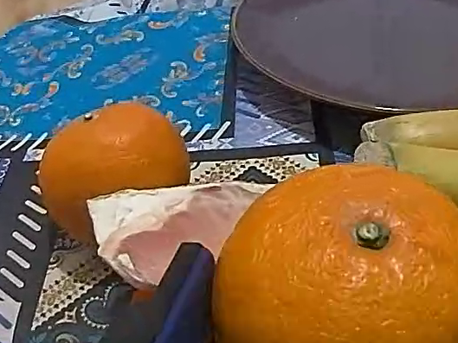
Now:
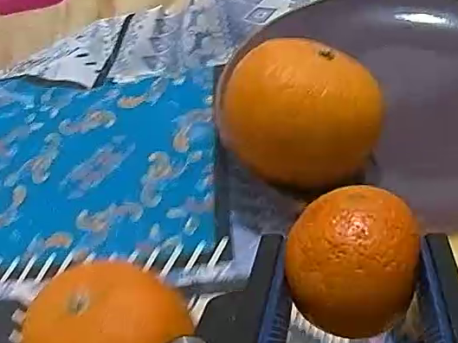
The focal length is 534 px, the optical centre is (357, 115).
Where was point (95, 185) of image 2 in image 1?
[122, 81]
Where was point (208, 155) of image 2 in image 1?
[221, 65]
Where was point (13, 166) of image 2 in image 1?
[50, 67]
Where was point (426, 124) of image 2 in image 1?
[408, 53]
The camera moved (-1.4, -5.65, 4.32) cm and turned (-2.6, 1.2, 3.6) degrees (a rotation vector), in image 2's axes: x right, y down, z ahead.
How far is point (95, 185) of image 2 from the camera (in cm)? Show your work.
In image 1: (122, 81)
Lens distortion: too large to triangulate
Depth by eye ≈ 23.3 cm
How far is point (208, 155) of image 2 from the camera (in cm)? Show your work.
In image 1: (221, 65)
Lens distortion: small
With the camera's turn undone = (221, 65) rotated by (2.6, -1.2, -3.6) degrees = (205, 49)
Parallax in y = 49 - 155 = -106 px
Pixels from centre = 49 - 115 = -66 px
Depth = (focal length * move down - pixels from centre * move ahead) / parallax = (534 * (-5.65) - (-66) * 4.32) / (-106) = (-3017.1 - (-285.12)) / (-106) = -2731.98 / (-106) = 25.8 cm
